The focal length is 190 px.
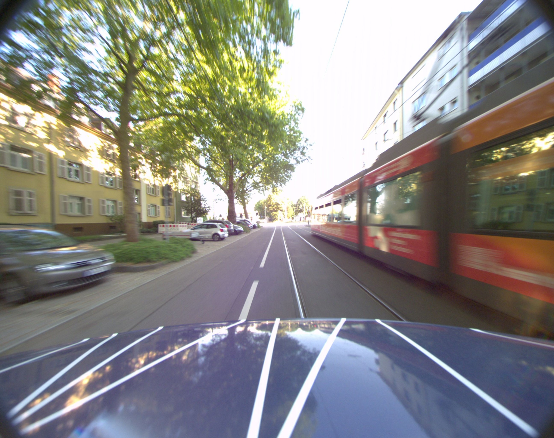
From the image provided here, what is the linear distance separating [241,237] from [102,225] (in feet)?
45.2

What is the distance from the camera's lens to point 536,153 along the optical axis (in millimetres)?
3736

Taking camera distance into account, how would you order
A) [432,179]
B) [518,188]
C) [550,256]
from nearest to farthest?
[550,256]
[518,188]
[432,179]

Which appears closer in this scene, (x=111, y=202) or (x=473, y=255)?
(x=473, y=255)

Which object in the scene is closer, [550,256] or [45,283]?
[550,256]

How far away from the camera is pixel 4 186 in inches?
490

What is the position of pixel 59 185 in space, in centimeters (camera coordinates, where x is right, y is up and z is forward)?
(-1745, 280, 1550)

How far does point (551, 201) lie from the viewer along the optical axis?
202 cm

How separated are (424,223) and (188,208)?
37807mm

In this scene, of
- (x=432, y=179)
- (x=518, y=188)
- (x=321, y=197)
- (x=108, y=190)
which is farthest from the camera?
(x=108, y=190)

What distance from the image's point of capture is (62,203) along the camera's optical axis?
1567 cm

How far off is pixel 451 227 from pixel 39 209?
23.1 meters

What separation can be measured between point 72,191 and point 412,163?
78.1 ft

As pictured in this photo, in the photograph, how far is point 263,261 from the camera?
25.8 feet

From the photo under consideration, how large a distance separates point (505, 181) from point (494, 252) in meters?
0.90

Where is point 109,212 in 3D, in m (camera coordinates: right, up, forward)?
(-17.58, 0.93, 20.25)

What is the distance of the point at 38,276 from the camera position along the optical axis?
3.96 meters

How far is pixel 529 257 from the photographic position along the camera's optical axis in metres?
2.16

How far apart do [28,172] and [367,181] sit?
72.2ft

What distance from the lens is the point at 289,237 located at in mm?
16247

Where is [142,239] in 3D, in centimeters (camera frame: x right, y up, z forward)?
(-591, -78, 845)

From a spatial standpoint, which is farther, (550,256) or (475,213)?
(475,213)

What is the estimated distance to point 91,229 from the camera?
18041mm
